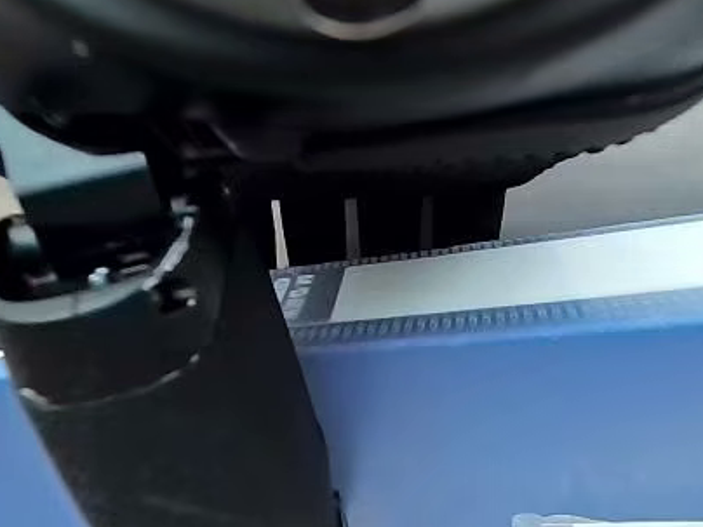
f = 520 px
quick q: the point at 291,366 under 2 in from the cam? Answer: no
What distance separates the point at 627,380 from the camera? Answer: Roughly 10.1 cm from the viewpoint.
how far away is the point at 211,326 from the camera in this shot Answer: Depth: 6.1 cm.
